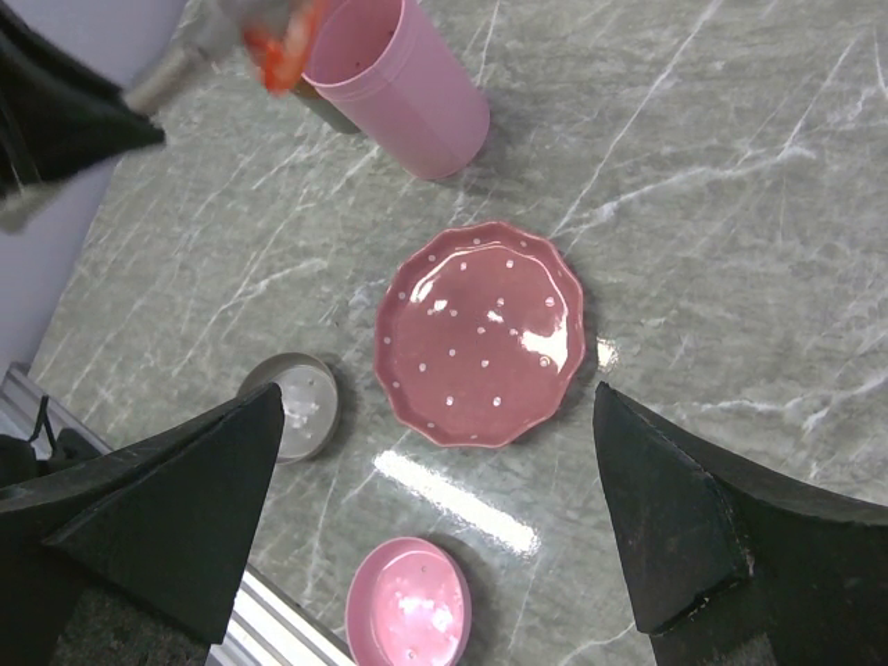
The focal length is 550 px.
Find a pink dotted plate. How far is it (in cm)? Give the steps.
Position in the image: (479, 319)
Opposite edges: (480, 225), (480, 446)
Apparent span = 446 - 225 = 221 px
Actual span: about 19.0 cm
Distance = focal length * actual span / apparent span = 550 * 19.0 / 221 = 47.3 cm
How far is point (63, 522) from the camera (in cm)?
6.8
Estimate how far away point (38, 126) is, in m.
0.304
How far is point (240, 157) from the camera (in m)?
0.681
